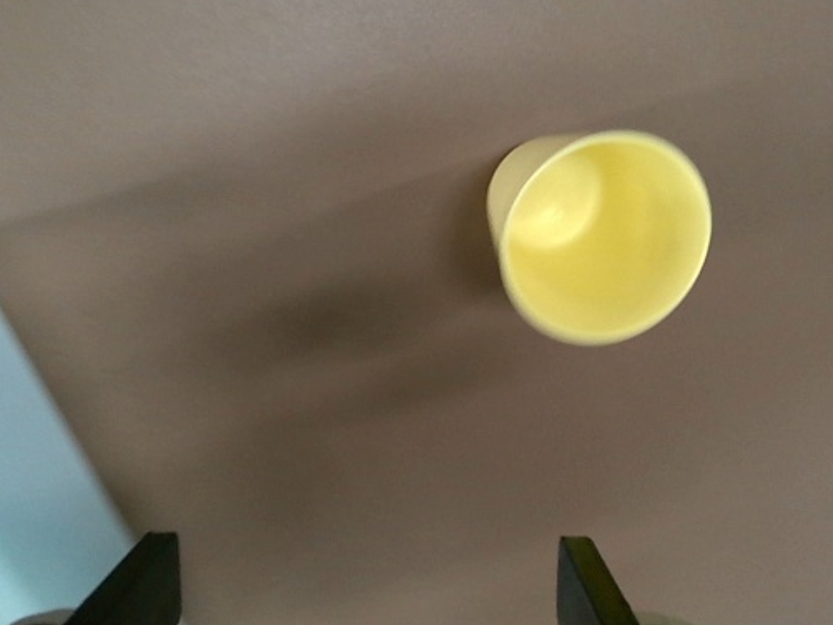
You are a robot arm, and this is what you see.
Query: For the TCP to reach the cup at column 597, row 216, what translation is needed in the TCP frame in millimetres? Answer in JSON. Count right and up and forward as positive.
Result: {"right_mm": 97, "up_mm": 90, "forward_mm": 147}
